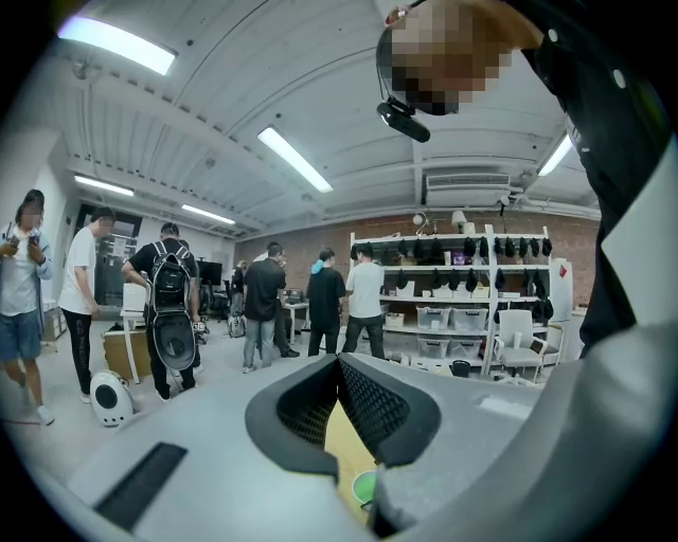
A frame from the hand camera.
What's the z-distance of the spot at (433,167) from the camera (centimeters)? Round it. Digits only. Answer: 191
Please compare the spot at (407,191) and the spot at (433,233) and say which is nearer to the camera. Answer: spot at (433,233)
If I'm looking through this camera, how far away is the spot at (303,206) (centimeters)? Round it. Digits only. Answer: 348
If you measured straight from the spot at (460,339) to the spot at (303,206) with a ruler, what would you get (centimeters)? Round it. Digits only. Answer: 385
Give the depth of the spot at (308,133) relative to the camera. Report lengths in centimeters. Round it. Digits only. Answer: 154
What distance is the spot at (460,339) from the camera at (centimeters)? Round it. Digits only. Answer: 179
